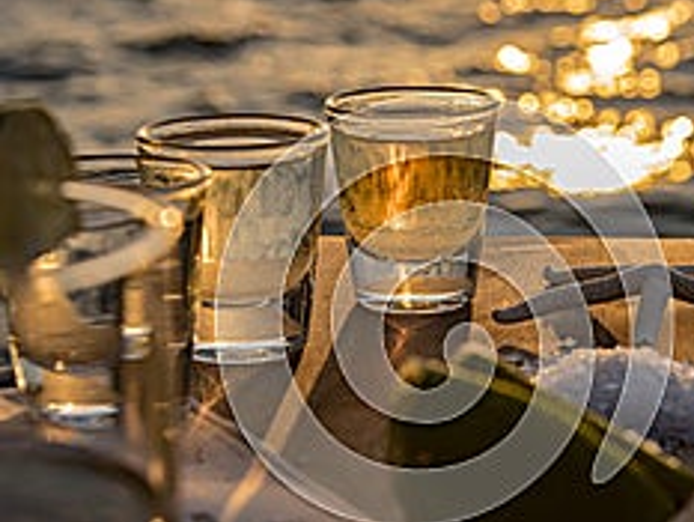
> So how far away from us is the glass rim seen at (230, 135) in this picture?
The camera sees the glass rim seen at (230, 135) at a depth of 77.9 cm.
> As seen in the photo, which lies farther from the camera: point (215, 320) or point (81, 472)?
Given point (215, 320) and point (81, 472), the farther one from the lens is point (215, 320).
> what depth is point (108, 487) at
The distance from the camera to point (108, 487) comes out to 57.6 cm.
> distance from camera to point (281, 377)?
Seen from the camera, point (281, 377) lies at a depth of 75.4 cm.
